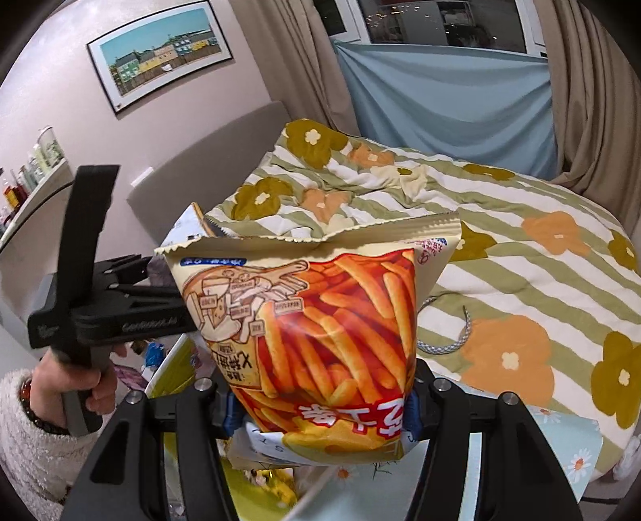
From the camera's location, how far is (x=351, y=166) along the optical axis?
0.963 metres

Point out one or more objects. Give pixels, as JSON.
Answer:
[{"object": "grey braided cord", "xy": [450, 348]}]

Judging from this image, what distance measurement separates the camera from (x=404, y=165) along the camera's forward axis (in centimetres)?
95.9

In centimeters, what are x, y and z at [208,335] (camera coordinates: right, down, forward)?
(-3.4, 2.3, 6.8)

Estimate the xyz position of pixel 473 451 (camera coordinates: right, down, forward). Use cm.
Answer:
(18.9, 22.9, 18.9)

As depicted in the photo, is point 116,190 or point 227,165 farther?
point 227,165

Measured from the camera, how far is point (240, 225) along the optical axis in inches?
33.41

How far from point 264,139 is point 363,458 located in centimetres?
144.0

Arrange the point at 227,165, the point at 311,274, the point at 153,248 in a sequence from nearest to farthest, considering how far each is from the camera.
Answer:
1. the point at 311,274
2. the point at 153,248
3. the point at 227,165

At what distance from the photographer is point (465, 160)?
114.3 centimetres

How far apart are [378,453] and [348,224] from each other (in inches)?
30.88

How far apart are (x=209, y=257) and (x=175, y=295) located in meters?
0.076

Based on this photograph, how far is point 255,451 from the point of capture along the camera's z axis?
7.1cm

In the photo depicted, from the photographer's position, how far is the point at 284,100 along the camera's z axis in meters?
1.281

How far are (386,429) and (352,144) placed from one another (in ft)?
3.684

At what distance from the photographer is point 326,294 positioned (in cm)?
6.9

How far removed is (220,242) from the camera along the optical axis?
0.077 metres

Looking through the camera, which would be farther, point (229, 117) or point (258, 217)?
point (229, 117)
